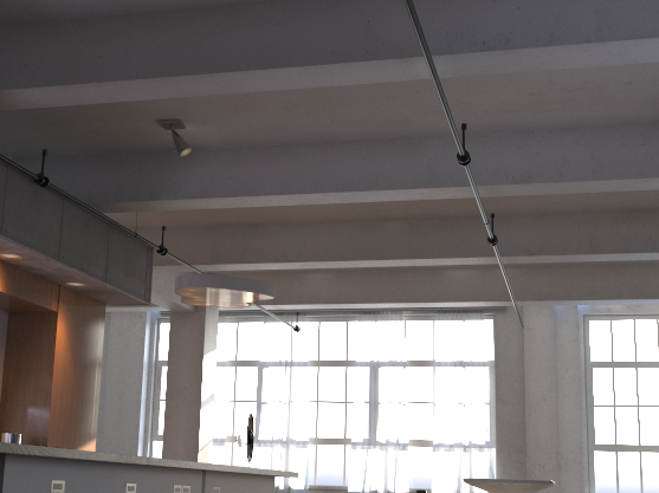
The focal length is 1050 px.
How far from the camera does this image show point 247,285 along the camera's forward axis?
10.2 meters

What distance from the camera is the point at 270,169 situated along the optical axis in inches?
389

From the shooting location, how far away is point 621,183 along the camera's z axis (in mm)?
9239

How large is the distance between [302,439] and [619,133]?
10010 mm

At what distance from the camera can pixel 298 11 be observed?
272 inches

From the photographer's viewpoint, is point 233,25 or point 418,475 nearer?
point 233,25

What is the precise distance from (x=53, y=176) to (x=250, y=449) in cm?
682

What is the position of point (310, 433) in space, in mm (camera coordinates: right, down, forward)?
(-328, 3199, 17964)

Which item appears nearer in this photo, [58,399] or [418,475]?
[58,399]

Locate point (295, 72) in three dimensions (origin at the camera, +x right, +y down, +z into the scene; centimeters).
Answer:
(-23, -115, 692)

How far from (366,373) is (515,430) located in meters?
2.62

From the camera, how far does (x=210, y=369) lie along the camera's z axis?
1583cm

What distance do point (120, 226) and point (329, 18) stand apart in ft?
14.3

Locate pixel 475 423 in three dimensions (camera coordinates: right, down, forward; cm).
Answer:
(237, 290, 1727)

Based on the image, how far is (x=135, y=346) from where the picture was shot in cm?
1867

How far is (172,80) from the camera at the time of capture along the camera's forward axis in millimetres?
7089

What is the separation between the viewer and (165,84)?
23.5ft

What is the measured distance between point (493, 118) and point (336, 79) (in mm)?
2523

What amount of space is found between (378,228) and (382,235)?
106 mm

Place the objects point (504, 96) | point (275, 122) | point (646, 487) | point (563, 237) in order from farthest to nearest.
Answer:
point (646, 487) → point (563, 237) → point (275, 122) → point (504, 96)

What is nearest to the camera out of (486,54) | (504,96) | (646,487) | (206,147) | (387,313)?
(486,54)

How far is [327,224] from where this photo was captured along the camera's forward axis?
12692 millimetres

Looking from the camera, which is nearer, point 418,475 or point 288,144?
point 288,144
